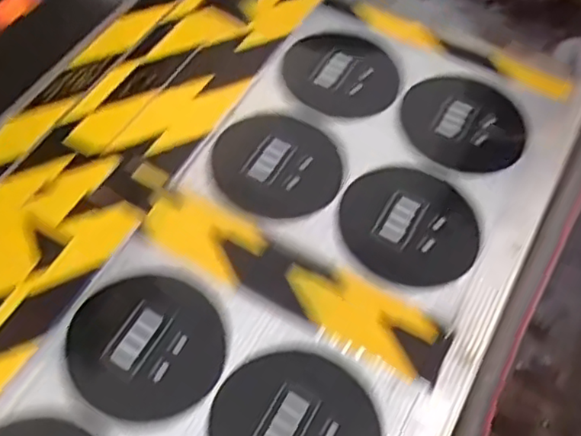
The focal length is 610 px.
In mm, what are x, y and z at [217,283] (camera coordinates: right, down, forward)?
(-61, 55, 517)

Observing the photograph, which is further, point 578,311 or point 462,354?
point 578,311

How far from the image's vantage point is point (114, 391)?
467mm

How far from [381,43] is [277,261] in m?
0.286

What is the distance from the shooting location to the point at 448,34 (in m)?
0.963

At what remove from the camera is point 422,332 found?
1.616 feet

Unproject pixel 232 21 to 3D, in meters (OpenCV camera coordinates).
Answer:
(-0.064, -0.215, 0.672)

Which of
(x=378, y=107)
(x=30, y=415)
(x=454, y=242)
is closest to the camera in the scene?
(x=30, y=415)

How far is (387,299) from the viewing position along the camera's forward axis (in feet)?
1.671

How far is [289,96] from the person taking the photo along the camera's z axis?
61.4 cm

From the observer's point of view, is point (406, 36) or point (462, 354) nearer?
point (462, 354)

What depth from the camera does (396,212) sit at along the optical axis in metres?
0.549

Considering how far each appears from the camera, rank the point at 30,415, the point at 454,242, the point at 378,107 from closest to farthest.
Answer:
the point at 30,415 → the point at 454,242 → the point at 378,107

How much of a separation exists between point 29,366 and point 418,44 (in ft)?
1.608

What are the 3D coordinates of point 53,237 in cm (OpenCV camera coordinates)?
(-20.6, 1.7, 53.4)

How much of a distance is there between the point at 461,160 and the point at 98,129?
35.0 centimetres

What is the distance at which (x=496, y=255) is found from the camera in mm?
535

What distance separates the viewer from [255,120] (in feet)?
1.973

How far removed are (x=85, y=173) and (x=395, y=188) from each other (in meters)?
0.288

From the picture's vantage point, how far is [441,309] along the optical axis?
50.6 cm

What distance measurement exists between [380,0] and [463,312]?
620mm

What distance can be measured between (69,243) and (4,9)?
0.194 m

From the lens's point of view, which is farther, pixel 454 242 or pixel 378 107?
pixel 378 107
